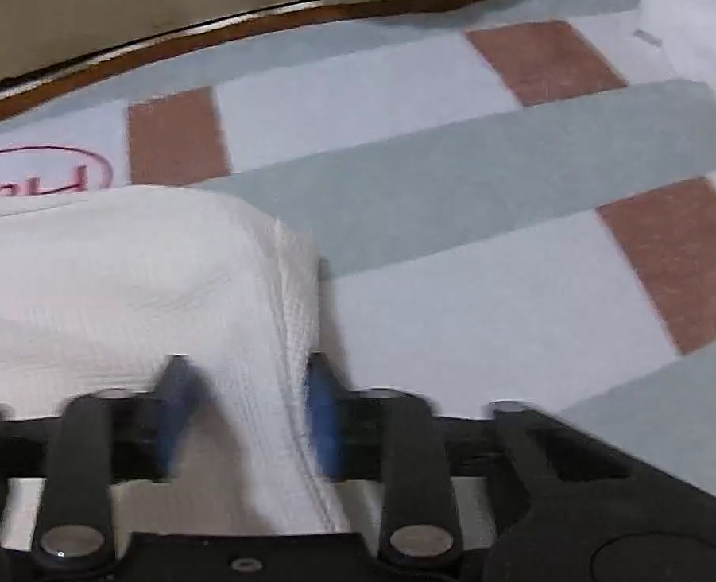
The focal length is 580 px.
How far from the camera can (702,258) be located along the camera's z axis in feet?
0.700

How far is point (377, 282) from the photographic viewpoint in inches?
8.34

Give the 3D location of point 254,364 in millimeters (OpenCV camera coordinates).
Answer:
(-25, 19, 147)

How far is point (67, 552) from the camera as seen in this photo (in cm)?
5.3

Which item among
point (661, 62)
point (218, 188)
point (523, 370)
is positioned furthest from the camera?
point (661, 62)

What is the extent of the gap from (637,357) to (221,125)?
0.201 meters

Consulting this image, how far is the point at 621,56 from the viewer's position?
286 millimetres

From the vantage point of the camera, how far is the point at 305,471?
5.34 inches

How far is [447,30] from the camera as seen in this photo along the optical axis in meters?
0.298

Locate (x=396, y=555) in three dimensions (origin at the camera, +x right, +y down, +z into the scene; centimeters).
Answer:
(0.5, 2.9, 6.1)

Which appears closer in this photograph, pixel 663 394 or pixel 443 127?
pixel 663 394

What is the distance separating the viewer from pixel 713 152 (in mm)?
246

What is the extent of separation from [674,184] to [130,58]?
28.5cm

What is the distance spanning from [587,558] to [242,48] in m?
0.299

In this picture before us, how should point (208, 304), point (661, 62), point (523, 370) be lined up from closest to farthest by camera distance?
point (208, 304)
point (523, 370)
point (661, 62)

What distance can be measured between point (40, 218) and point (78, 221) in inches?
0.57

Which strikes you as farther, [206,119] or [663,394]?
[206,119]

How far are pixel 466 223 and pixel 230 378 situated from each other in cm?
11.8

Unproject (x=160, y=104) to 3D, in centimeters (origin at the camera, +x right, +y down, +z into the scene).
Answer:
(-9.5, -9.2, 27.1)

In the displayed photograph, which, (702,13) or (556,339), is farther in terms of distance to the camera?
(702,13)

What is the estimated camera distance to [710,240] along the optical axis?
218mm

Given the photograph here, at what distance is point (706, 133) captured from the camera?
0.253 metres

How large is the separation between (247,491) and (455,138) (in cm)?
17.8
